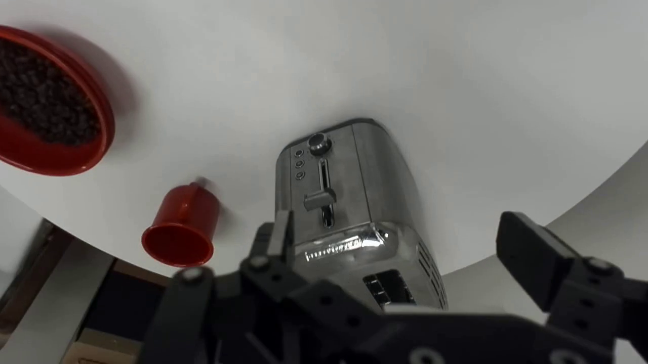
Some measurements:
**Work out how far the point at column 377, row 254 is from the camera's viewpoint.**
about 330mm

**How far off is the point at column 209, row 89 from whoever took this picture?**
about 416mm

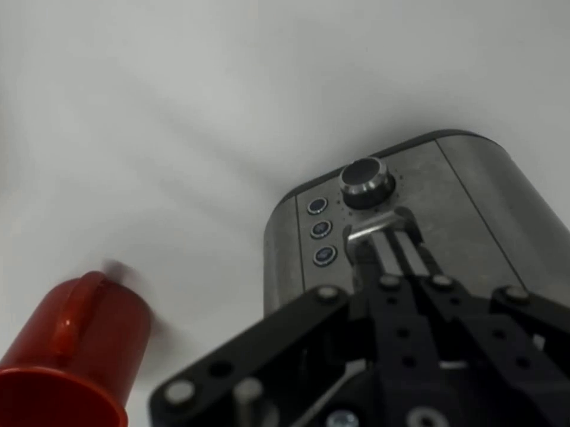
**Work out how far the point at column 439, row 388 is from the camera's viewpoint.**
about 77mm

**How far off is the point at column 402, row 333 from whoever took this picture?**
about 96mm

